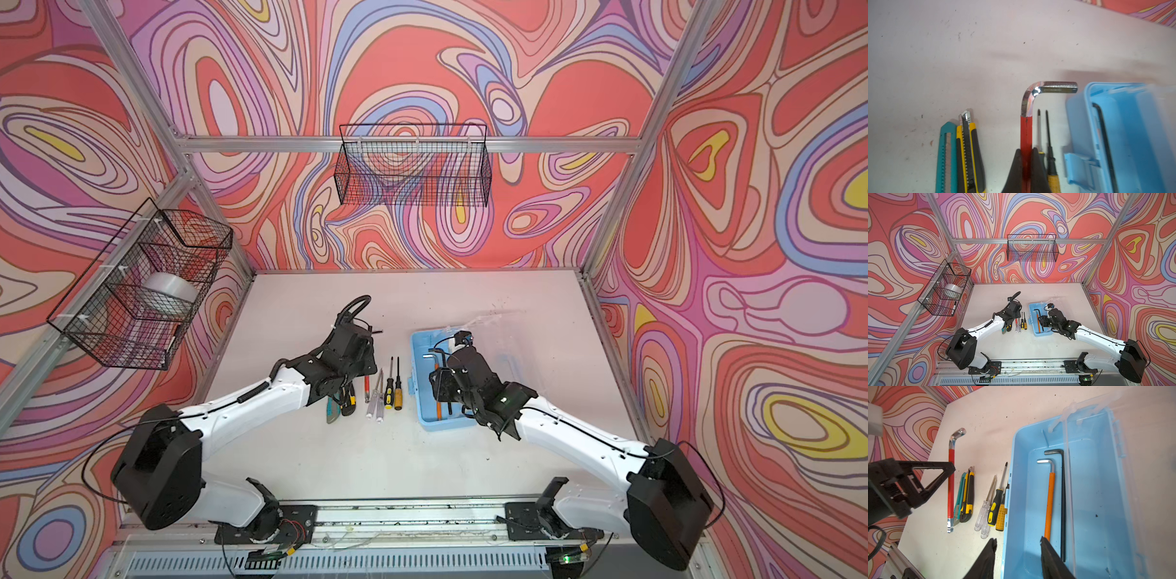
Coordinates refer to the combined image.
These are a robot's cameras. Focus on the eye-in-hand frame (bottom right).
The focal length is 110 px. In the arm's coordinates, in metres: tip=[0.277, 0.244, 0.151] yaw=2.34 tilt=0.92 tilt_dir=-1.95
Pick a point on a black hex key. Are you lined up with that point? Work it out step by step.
Black hex key: pixel (1063, 503)
Where the gripper would land if lowered straight down: (1047, 532)
Error right in the picture ≈ 0.035 m
Error up in the picture ≈ 0.049 m
Picture right, in the arm's axes = (cos(yaw), sin(yaw)) = (cos(2.34), sin(2.34)) = (-0.696, 0.718)
Picture up, in the arm's axes = (-sin(yaw), cos(yaw)) = (-0.718, -0.696)
Move = error right * picture right + error up * picture up = 0.035 * (-0.696, 0.718) + 0.049 * (-0.718, -0.696) = (-0.060, -0.009) m
Goal = tip + move = (0.277, 0.244) + (-0.060, -0.009) = (0.217, 0.235) m
Distance to move = sqrt((-0.060)^2 + (-0.009)^2) = 0.061 m
Lined up (within 0.02 m)? 0.061 >= 0.02, so no
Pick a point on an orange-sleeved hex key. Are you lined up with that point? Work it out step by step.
Orange-sleeved hex key: pixel (1049, 503)
Where the gripper would land if lowered straight down: (1047, 532)
Error right in the picture ≈ 0.011 m
Error up in the picture ≈ 0.050 m
Picture right, in the arm's axes = (cos(yaw), sin(yaw)) = (cos(2.34), sin(2.34)) = (-0.696, 0.718)
Picture up, in the arm's axes = (-sin(yaw), cos(yaw)) = (-0.718, -0.696)
Move = error right * picture right + error up * picture up = 0.011 * (-0.696, 0.718) + 0.050 * (-0.718, -0.696) = (-0.044, -0.027) m
Goal = tip + move = (0.277, 0.244) + (-0.044, -0.027) = (0.233, 0.217) m
Distance to move = sqrt((-0.044)^2 + (-0.027)^2) = 0.052 m
Lined up (within 0.02 m)? 0.052 >= 0.02, so no
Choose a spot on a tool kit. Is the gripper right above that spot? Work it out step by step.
Tool kit: pixel (1021, 485)
Where the gripper would land if lowered straight down: (1047, 532)
Error right in the picture ≈ -0.040 m
Error up in the picture ≈ 0.085 m
Picture right, in the arm's axes = (cos(yaw), sin(yaw)) = (cos(2.34), sin(2.34)) = (-0.696, 0.718)
Picture up, in the arm's axes = (-sin(yaw), cos(yaw)) = (-0.718, -0.696)
Move = error right * picture right + error up * picture up = -0.040 * (-0.696, 0.718) + 0.085 * (-0.718, -0.696) = (-0.033, -0.088) m
Goal = tip + move = (0.277, 0.244) + (-0.033, -0.088) = (0.244, 0.156) m
Distance to move = sqrt((-0.033)^2 + (-0.088)^2) = 0.094 m
Lined up (within 0.02 m)? 0.094 >= 0.02, so no
